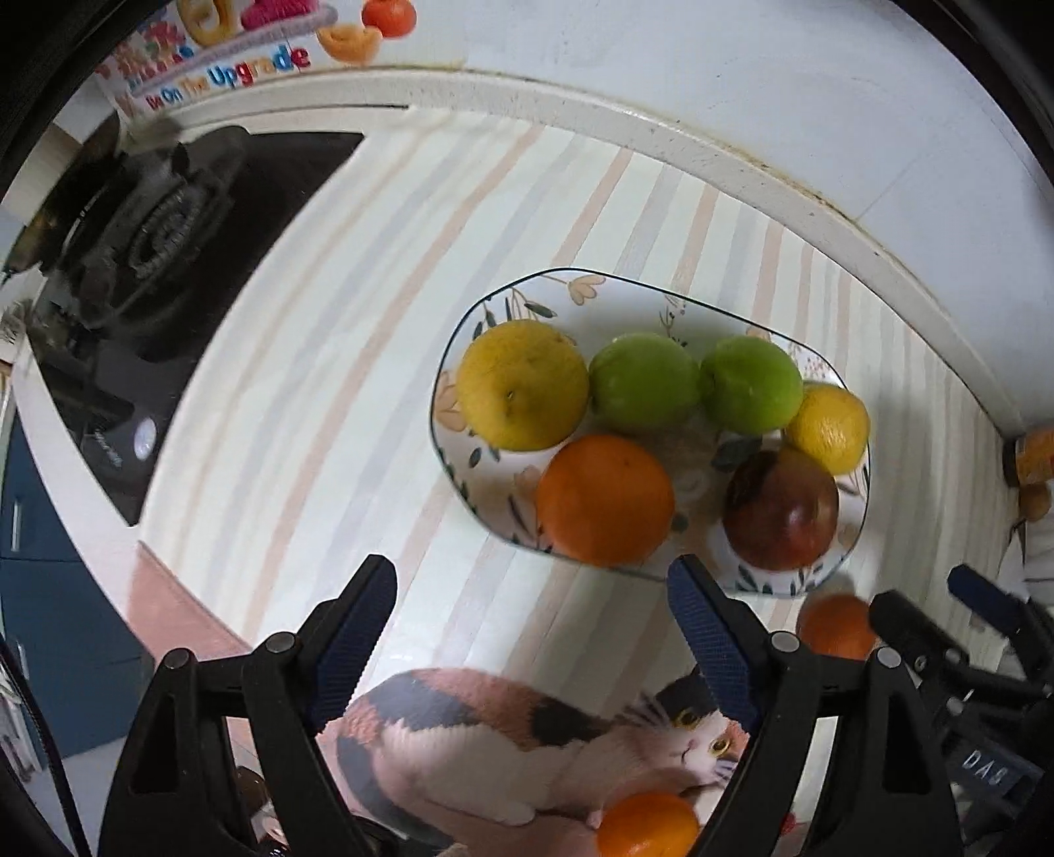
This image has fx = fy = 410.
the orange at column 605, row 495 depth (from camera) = 16.2 centimeters
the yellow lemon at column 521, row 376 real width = 5.7 centimeters
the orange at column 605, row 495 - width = 6.2 centimeters
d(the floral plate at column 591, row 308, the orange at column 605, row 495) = 12.0 centimeters
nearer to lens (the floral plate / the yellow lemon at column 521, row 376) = The yellow lemon
